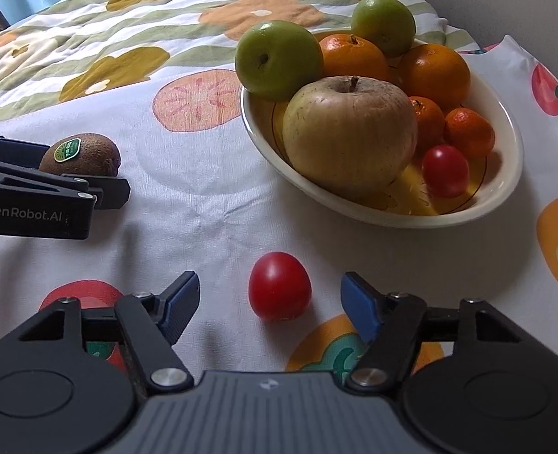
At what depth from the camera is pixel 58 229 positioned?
0.415 ft

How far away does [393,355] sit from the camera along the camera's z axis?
2.66 inches

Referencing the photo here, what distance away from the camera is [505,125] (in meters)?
0.20

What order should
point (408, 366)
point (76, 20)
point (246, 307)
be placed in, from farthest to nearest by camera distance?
1. point (76, 20)
2. point (246, 307)
3. point (408, 366)

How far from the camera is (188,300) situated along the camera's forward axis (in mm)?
118

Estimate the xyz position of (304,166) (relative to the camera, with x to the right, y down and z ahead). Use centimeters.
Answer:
(1.3, -3.0, 16.6)

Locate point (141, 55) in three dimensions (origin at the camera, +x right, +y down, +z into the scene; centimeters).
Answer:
(-28.3, -35.0, 59.8)

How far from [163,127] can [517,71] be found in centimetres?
36.2

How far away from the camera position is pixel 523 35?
0.60 meters

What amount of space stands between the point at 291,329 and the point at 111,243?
11.8 cm

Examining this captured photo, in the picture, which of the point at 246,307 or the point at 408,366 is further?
the point at 246,307

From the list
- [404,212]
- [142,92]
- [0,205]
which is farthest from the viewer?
[142,92]

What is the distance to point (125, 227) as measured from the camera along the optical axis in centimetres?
19.6

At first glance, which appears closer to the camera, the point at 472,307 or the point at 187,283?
the point at 472,307

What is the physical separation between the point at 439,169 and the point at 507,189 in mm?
45

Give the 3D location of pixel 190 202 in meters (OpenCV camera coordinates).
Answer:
(-0.055, -0.015, 0.205)

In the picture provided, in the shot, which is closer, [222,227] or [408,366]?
[408,366]

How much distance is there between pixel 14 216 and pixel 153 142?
139 mm

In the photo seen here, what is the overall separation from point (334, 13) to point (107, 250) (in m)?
0.76

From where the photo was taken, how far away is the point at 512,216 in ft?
0.65

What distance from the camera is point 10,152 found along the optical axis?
0.586ft

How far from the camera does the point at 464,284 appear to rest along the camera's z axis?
0.572ft

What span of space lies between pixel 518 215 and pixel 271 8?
29.37 inches
